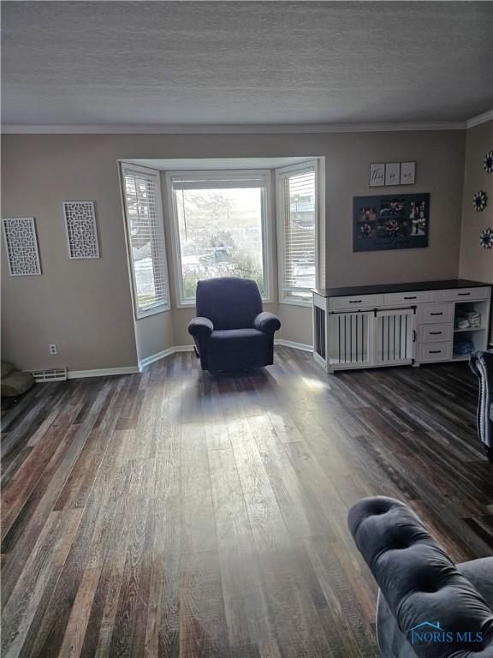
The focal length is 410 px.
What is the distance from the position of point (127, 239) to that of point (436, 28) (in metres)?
3.45

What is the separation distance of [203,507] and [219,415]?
1.27 meters

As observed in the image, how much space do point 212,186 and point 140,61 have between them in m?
2.75

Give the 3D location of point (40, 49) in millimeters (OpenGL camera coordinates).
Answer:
(-1219, 1655, -2436)

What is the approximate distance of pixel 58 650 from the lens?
159 cm

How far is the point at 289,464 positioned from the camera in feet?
9.20

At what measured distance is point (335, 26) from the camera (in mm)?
2273

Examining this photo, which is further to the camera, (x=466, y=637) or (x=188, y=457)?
(x=188, y=457)

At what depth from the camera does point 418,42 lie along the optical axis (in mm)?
2521

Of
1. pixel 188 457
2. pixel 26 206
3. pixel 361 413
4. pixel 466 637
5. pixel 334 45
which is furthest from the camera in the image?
pixel 26 206

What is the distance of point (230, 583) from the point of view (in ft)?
6.14

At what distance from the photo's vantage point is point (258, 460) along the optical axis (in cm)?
288

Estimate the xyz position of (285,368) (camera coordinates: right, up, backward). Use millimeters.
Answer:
(456, -466, -4812)

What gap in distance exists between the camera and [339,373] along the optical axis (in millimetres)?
4547

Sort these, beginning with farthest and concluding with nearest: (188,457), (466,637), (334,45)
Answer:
(188,457) > (334,45) > (466,637)

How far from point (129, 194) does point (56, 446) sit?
2.92 metres

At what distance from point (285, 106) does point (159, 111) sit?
3.84ft

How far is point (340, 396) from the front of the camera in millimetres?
3945

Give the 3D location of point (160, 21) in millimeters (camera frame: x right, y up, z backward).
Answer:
(-453, 1616, -2166)

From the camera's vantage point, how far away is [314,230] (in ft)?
16.6

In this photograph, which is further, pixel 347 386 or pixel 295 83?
pixel 347 386

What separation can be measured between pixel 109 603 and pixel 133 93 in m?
3.42

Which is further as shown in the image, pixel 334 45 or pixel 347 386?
pixel 347 386
